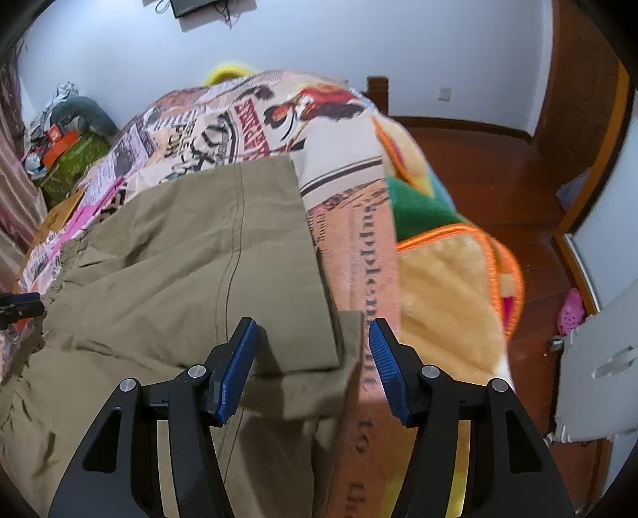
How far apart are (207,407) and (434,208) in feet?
0.699

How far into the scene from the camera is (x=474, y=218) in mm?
872

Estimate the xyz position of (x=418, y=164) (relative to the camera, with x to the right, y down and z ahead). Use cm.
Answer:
(11.4, -10.7, 23.1)

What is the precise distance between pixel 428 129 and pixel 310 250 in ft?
5.210

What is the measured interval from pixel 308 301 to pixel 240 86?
1.970 feet

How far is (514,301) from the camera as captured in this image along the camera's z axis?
158 mm

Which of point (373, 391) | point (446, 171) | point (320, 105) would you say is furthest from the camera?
point (446, 171)

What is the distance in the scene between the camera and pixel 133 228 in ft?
0.819

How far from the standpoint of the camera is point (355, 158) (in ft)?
0.818

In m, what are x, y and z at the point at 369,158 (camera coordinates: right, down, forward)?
(0.061, -0.112, 0.240)

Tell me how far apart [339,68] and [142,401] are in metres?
1.544

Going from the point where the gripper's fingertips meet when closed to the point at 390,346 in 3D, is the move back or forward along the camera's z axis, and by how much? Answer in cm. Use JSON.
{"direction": "back", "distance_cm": 3.9}

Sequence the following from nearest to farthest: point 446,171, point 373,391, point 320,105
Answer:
point 373,391
point 320,105
point 446,171

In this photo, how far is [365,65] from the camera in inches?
41.03

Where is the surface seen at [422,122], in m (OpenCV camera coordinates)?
(0.738, -0.942, 1.323)

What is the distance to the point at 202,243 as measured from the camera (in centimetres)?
20.8

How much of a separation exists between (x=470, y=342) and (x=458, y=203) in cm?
100.7

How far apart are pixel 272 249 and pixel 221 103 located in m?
0.503

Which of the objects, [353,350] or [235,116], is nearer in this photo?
[353,350]

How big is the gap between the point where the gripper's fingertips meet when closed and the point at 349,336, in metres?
0.028

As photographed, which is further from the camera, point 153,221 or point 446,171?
point 446,171

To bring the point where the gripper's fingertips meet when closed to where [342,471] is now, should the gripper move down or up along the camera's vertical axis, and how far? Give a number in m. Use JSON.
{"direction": "down", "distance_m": 0.090}

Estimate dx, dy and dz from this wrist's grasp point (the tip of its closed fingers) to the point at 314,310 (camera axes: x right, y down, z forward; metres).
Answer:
(0.000, -0.010, 0.011)

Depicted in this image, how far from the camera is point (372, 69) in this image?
1.062 meters

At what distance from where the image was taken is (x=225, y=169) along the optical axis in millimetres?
287

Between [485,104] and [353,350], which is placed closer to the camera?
[353,350]

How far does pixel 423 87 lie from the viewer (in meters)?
1.126
